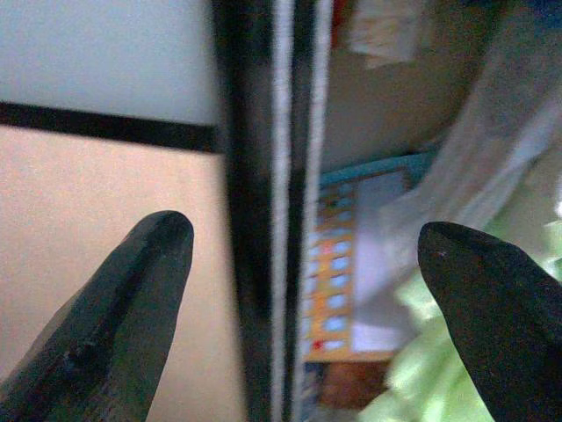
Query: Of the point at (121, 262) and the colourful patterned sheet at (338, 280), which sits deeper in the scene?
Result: The farther one is the colourful patterned sheet at (338, 280).
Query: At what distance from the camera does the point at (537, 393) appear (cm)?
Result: 6.1 centimeters, roughly.
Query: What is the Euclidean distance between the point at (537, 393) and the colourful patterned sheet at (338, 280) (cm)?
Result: Best guess: 53.0 centimeters.
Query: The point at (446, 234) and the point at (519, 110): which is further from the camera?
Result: That would be the point at (519, 110).
